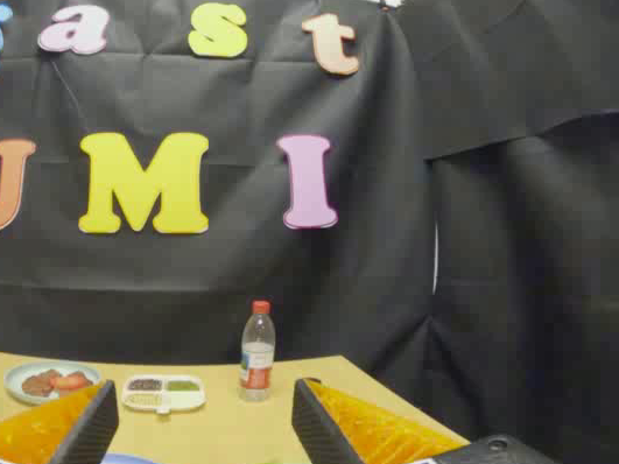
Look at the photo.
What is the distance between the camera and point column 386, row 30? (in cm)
119.7 centimetres.
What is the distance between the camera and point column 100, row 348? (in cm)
83.9 centimetres.
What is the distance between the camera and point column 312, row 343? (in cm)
107.3 centimetres.
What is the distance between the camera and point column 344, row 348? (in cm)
108.6 centimetres.
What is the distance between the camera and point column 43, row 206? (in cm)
81.2 centimetres.
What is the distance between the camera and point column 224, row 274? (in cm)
97.7 centimetres.
